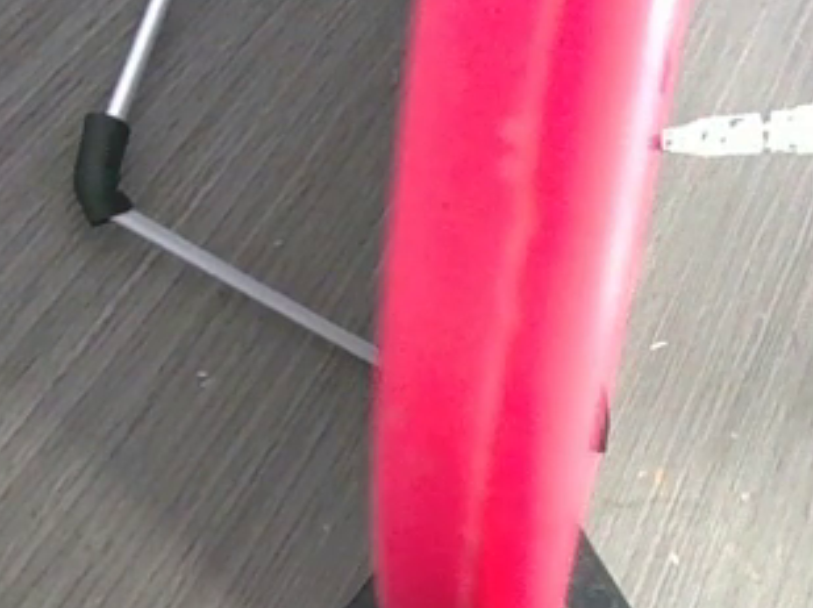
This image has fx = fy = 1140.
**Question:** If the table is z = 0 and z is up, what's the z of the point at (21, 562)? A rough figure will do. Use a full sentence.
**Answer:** Measured up from the table, the point at (21, 562) is at 0mm.

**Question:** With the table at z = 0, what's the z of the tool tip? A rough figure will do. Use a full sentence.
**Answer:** To bring its tips level with the table, the hand must descend 146mm.

